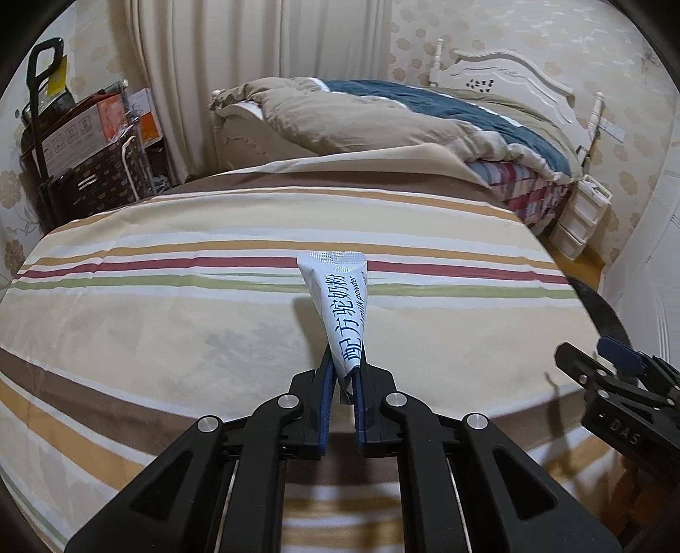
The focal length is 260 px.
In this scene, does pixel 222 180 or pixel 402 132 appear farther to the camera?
pixel 402 132

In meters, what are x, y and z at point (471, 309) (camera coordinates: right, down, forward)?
(0.095, 0.017, 0.173)

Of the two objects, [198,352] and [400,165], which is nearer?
[198,352]

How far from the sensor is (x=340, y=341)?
0.098 metres

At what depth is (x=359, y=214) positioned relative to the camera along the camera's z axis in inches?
9.43

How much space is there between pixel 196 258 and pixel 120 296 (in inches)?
3.01

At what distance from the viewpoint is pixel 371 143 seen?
0.355 meters

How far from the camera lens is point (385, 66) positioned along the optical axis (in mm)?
1729

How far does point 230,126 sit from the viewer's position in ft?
3.339

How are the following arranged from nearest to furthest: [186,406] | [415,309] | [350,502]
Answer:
[350,502] < [186,406] < [415,309]

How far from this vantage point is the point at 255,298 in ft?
0.553

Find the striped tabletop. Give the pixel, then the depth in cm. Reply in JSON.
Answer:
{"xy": [170, 323], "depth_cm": 14.9}

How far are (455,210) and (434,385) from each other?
204mm

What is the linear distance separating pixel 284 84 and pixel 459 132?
2.375ft

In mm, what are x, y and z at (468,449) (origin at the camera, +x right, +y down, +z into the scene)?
(34, 43, 53)

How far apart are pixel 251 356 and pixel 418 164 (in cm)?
27.1

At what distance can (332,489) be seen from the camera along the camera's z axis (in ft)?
0.313

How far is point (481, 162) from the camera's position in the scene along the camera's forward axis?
0.452 metres
